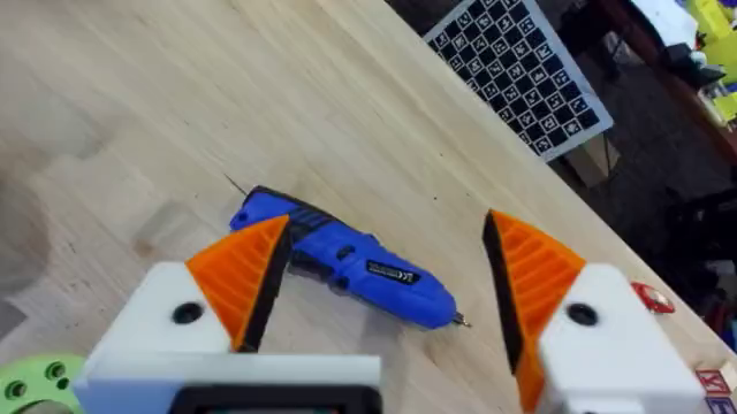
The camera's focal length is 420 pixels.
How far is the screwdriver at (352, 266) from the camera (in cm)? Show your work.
Real size ≈ 5.0 cm
Edges: (341, 290), (368, 235)
Size in the image = sqrt((368 - 341)^2 + (290 - 235)^2) = 61 px
Distance from the camera = focal length * real size / size in the image = 420 * 5.0 / 61 = 34.4 cm
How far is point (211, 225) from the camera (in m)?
0.341
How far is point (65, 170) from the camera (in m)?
0.309
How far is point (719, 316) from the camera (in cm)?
141.2
